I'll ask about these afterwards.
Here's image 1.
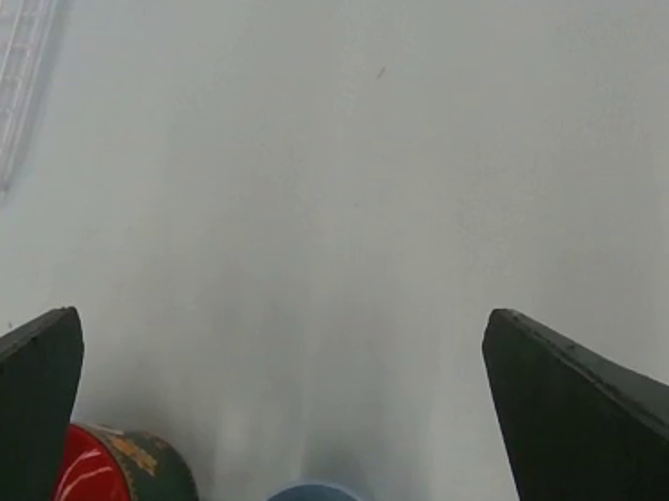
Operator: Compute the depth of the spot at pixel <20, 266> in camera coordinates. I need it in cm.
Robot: ~52.4 cm
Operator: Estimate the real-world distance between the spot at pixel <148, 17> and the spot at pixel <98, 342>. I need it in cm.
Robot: ~26.9 cm
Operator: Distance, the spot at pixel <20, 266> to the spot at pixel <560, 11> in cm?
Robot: ~43.8 cm
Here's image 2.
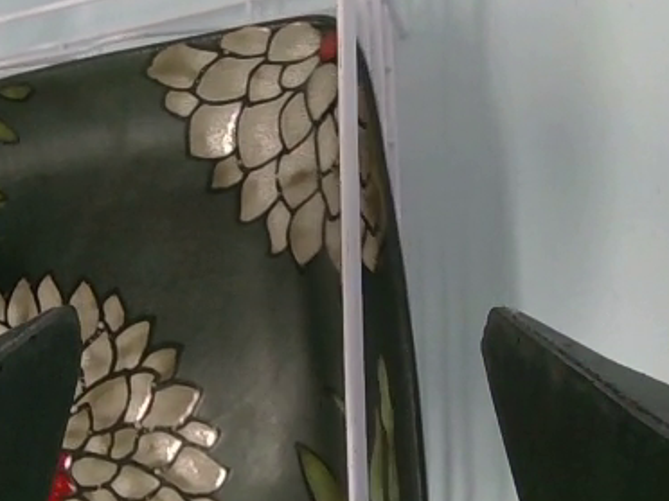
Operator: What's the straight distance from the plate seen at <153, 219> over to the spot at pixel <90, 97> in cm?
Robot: ~4.8 cm
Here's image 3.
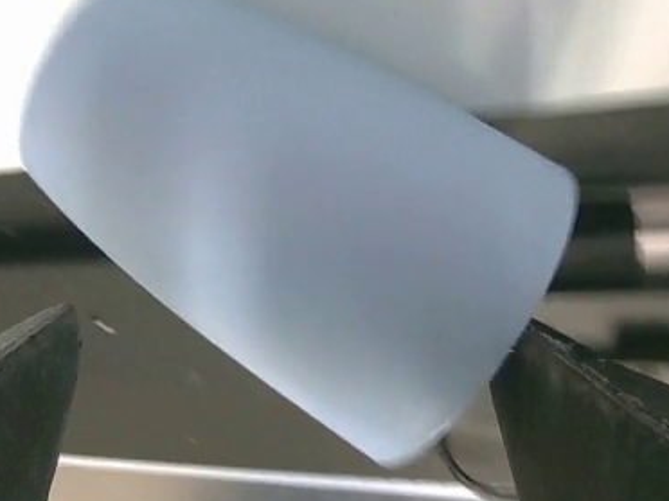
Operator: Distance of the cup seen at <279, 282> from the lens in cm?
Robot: ~13.0 cm
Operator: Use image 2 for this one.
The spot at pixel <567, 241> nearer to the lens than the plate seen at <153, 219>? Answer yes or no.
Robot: no
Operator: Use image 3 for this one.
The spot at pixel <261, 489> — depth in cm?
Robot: ~31.1 cm
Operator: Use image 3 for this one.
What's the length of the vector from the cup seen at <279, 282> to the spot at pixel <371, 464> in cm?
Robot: ~16.8 cm
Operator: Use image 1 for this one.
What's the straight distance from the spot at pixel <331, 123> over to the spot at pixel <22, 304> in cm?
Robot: ~26.5 cm
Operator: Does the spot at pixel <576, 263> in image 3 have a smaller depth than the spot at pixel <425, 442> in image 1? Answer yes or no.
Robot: yes
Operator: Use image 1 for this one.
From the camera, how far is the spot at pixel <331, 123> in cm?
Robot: ~51.1 cm
